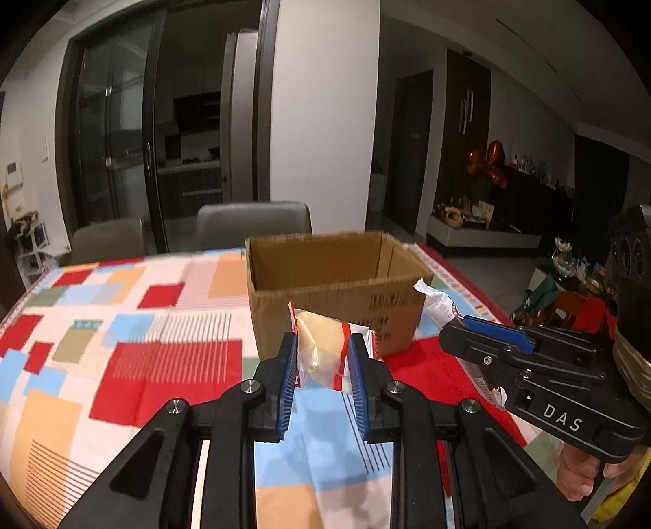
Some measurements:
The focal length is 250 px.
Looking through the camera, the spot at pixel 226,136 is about 132.9cm away.
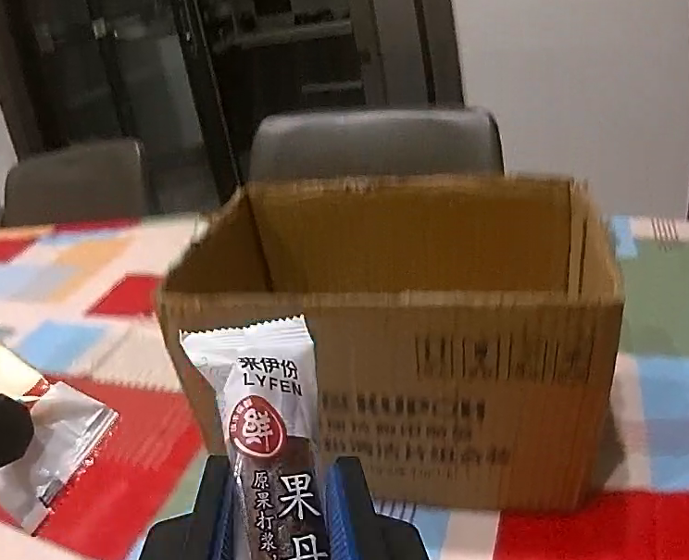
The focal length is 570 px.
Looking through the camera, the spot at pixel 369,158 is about 77.4cm away.
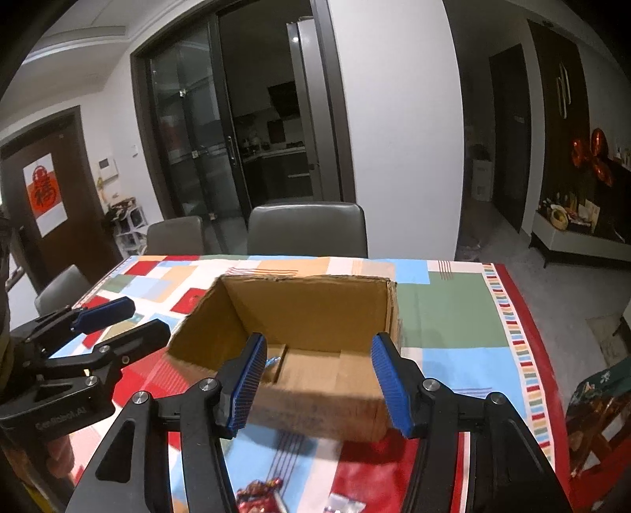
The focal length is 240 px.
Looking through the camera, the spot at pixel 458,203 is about 113.3cm away.
